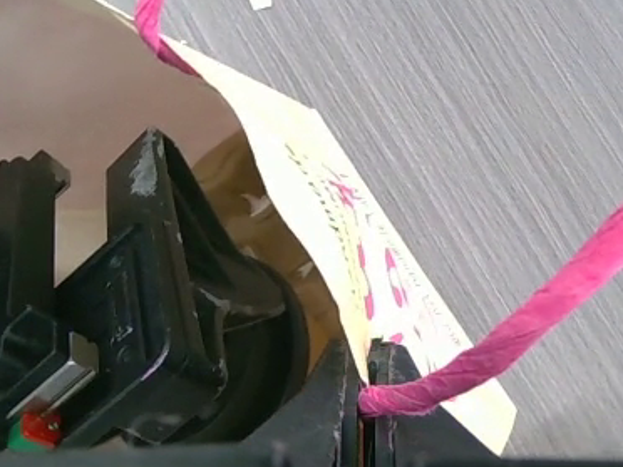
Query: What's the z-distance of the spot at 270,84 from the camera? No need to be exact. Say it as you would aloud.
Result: Nineteen inches
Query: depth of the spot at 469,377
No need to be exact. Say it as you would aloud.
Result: Three inches
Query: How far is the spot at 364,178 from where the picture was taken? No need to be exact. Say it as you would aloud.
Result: Eighteen inches
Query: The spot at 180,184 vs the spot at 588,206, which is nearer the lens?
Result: The spot at 180,184
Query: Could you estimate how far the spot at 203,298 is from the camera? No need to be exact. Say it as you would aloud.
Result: Six inches
